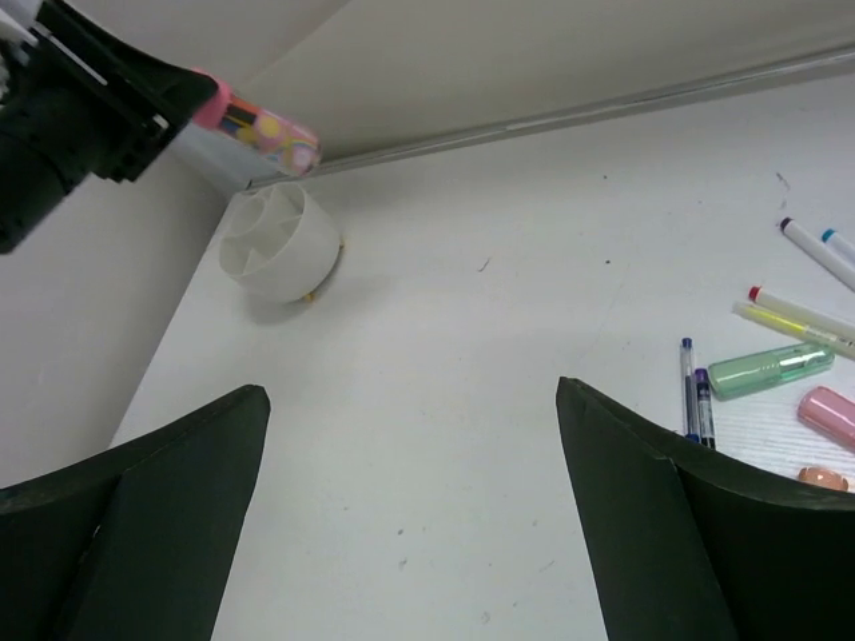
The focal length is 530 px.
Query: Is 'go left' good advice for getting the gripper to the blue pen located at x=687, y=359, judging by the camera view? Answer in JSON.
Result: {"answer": "no"}
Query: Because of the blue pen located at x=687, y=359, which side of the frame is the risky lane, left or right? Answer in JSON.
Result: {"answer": "right"}
